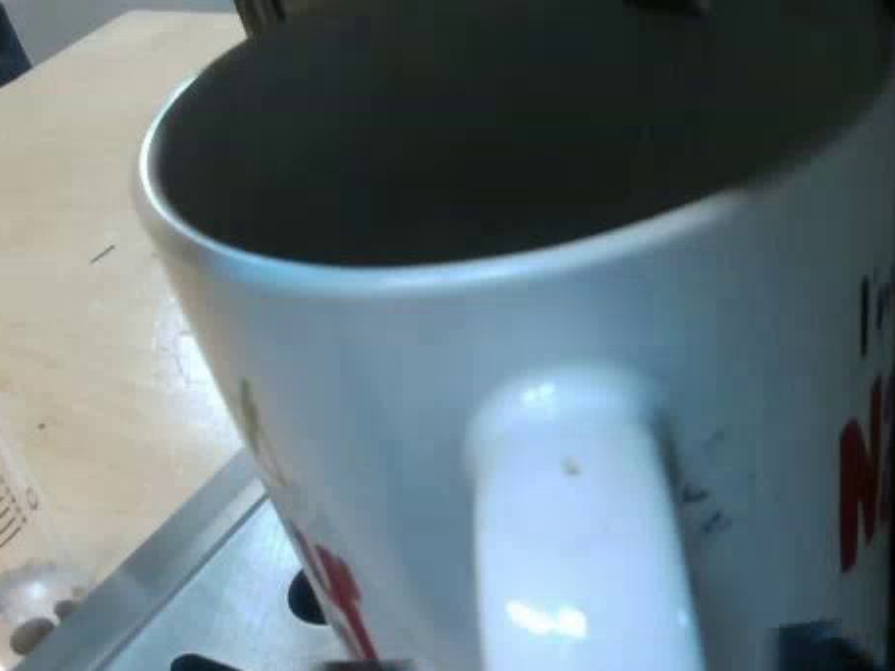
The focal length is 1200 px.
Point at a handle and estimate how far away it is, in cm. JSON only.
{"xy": [589, 597], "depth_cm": 9.0}
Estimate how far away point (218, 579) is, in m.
0.217
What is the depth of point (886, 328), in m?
0.130
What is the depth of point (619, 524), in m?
0.093
